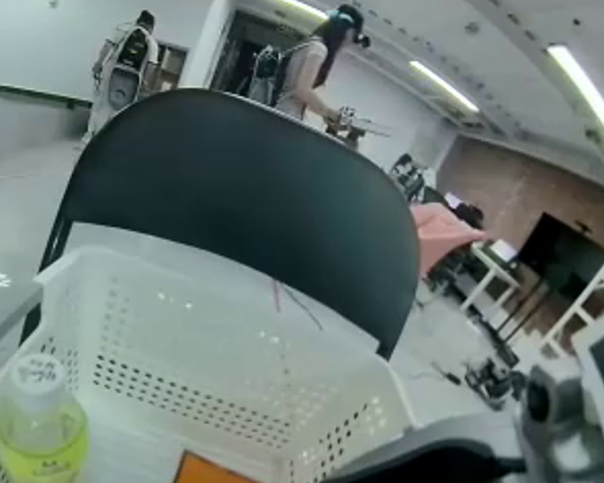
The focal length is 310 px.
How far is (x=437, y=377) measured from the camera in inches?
77.78

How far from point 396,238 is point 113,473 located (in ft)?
1.443

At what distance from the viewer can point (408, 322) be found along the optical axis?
2.551m

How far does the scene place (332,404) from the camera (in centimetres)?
34.1

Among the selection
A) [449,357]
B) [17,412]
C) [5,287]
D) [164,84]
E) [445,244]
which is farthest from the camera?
[164,84]

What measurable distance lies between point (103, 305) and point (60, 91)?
4.442 metres

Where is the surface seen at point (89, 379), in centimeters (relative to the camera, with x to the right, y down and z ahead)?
(-25.2, 15.9, 28.4)

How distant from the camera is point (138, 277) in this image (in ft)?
0.864

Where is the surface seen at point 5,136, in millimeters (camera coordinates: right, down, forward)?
(-2481, -1191, 2010)

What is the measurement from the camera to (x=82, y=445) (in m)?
0.125

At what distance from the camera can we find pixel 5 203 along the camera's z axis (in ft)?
3.982

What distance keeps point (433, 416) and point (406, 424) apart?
1.597 meters

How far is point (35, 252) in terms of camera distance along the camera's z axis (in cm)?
102.2

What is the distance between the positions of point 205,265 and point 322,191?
1.386 meters

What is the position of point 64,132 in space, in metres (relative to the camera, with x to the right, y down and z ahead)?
(-2.414, -1.393, 2.784)

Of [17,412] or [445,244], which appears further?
[445,244]

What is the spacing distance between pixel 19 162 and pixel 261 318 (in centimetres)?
253.3

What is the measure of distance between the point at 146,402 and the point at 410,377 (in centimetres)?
177.0

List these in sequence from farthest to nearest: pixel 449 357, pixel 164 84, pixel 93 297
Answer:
pixel 164 84 → pixel 449 357 → pixel 93 297

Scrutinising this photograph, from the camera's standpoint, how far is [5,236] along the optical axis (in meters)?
0.999

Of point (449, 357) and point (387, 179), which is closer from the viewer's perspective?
point (387, 179)

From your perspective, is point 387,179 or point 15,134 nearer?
point 387,179

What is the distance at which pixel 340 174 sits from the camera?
397 millimetres
